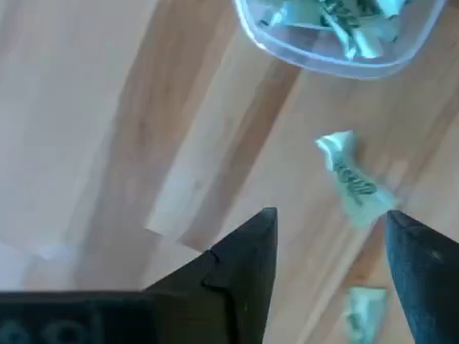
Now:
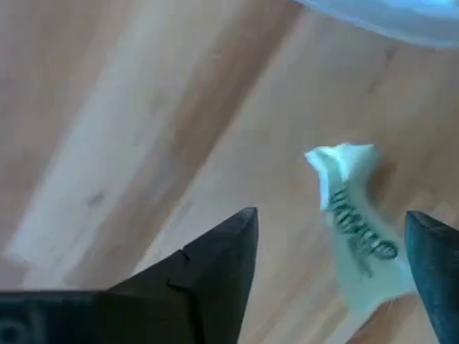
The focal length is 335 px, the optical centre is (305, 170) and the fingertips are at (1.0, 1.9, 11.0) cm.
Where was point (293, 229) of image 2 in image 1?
[314, 184]
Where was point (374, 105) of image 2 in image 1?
[348, 110]
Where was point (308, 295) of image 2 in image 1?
[330, 223]
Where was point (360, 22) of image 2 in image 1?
[332, 71]
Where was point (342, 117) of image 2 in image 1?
[332, 118]
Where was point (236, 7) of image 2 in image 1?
[265, 72]
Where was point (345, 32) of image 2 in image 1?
[325, 78]
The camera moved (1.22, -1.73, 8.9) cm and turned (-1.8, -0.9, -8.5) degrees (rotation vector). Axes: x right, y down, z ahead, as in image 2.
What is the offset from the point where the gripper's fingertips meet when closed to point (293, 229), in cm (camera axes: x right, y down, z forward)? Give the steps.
Same point in image 1: (314, 184)
Lens distortion: small
With the camera's turn undone = (314, 184) rotated by (1.8, 0.9, 8.5) degrees = (318, 175)
Parallax in y = 175 − 229 = -54 px
Pixels from centre = 175 − 170 = 5 px
Depth = (focal length × move down − pixels from centre × move ahead) ÷ parallax = (335 × (-1.73) − 5 × 8.9) ÷ (-54) = (-579.55 − 44.5) ÷ (-54) = -624.05 ÷ (-54) = 11.6 cm
Right of the camera = (x − centre x) × depth ÷ focal length = (293 − 305) × 11.6 ÷ 335 = -0.4 cm
Down from the camera = (y − centre y) × depth ÷ focal length = (229 − 170) × 11.6 ÷ 335 = 2.0 cm
Offset = (right, down, depth) − fingertips = (-0.4, 2.0, 11.6) − (1.0, 1.9, 11.0) = (-1.4, 0.1, 0.6) cm
Between the fingers? maybe
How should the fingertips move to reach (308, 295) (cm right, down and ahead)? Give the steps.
Same point in image 1: (330, 223)
Lens distortion: small
With the camera's turn undone = (330, 223) rotated by (1.8, 0.9, 8.5) degrees = (328, 216)
Parallax in y = 216 − 295 = -79 px
Pixels from centre = 216 − 170 = 46 px
Depth = (focal length × move down − pixels from centre × move ahead) ÷ parallax = (335 × (-1.73) − 46 × 8.9) ÷ (-79) = (-579.55 − 409.4) ÷ (-79) = -988.95 ÷ (-79) = 12.5 cm
Right of the camera = (x − centre x) × depth ÷ focal length = (308 − 305) × 12.5 ÷ 335 = 0.1 cm
Down from the camera = (y − centre y) × depth ÷ focal length = (295 − 170) × 12.5 ÷ 335 = 4.7 cm
Offset = (right, down, depth) − fingertips = (0.1, 4.7, 12.5) − (1.0, 1.9, 11.0) = (-0.9, 2.8, 1.5) cm
Between the fingers? no
